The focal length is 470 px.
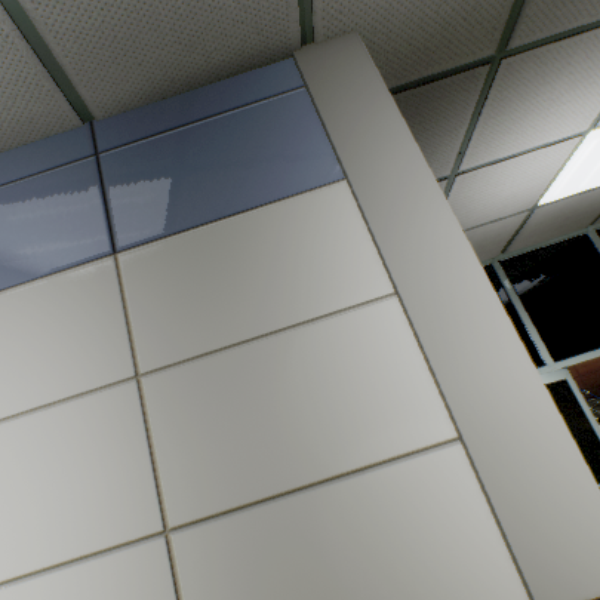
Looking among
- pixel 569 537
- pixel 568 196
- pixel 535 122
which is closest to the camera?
pixel 569 537

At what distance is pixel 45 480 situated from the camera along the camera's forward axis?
148 centimetres

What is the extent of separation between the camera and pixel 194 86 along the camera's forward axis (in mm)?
2038

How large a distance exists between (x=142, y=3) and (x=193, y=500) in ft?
5.58

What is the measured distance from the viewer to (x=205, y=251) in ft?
5.76

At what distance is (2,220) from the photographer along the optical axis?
1870 mm

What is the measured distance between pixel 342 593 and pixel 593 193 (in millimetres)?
4469

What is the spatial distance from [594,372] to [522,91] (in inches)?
699

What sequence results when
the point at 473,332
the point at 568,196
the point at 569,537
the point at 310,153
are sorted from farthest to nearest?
1. the point at 568,196
2. the point at 310,153
3. the point at 473,332
4. the point at 569,537

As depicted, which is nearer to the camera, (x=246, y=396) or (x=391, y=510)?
(x=391, y=510)

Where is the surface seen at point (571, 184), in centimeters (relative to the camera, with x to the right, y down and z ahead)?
(228, -98, 421)

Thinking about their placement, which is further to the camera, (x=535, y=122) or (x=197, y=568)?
(x=535, y=122)

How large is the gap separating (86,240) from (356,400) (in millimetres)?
1191

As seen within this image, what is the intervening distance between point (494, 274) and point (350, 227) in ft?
13.0

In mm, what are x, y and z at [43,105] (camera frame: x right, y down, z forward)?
(-1055, -794, 1871)

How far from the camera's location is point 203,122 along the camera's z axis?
6.50ft

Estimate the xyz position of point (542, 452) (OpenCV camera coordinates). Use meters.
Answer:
(0.69, 0.44, 1.41)

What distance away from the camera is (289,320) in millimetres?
1634

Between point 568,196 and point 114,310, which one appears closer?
point 114,310

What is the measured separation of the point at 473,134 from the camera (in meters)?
3.06

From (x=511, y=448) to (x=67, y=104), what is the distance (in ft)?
6.77

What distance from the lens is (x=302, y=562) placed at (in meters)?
1.36

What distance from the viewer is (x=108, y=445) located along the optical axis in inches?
59.6
